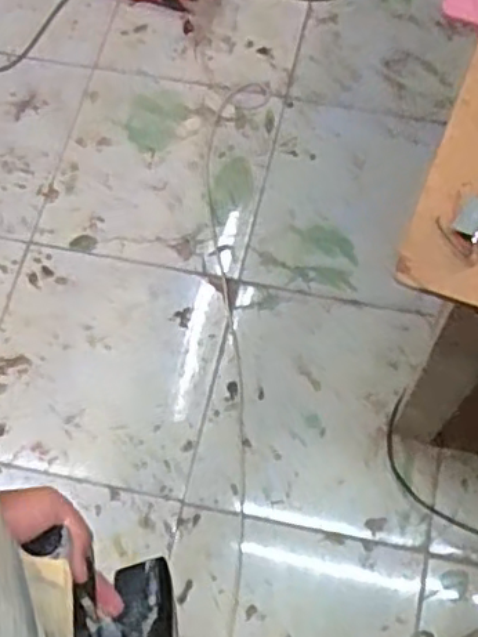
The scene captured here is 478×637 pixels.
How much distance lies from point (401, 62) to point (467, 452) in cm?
78.7

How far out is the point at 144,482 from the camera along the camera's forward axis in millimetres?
1294

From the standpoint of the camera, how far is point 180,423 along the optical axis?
1.324 meters

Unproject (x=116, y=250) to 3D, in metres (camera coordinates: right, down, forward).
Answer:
(-0.222, -0.125, 1.446)

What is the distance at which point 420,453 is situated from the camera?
4.103 feet

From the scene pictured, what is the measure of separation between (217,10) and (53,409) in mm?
844

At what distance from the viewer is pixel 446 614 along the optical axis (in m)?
1.160

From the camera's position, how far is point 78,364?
4.544 ft

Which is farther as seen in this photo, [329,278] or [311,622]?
[329,278]

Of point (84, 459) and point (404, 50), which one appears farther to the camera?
point (404, 50)

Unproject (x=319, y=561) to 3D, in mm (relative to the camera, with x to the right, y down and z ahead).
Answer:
(129, 384, 1223)

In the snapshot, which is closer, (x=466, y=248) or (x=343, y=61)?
(x=466, y=248)

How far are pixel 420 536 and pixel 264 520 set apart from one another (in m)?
0.249

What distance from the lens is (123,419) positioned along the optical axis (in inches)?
52.49

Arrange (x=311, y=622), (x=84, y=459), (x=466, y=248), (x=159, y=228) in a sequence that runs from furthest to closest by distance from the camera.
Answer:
(x=159, y=228) > (x=84, y=459) > (x=311, y=622) > (x=466, y=248)

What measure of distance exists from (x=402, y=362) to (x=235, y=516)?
1.249 feet

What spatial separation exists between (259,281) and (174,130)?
355mm

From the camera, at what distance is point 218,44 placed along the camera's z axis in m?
1.546

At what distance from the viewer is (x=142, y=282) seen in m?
1.423

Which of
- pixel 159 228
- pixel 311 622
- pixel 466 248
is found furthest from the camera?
pixel 159 228

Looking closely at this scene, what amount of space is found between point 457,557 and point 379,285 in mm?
473

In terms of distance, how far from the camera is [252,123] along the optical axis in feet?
4.931

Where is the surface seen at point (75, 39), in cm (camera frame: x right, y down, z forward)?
(-33.4, -57.5, 162.1)
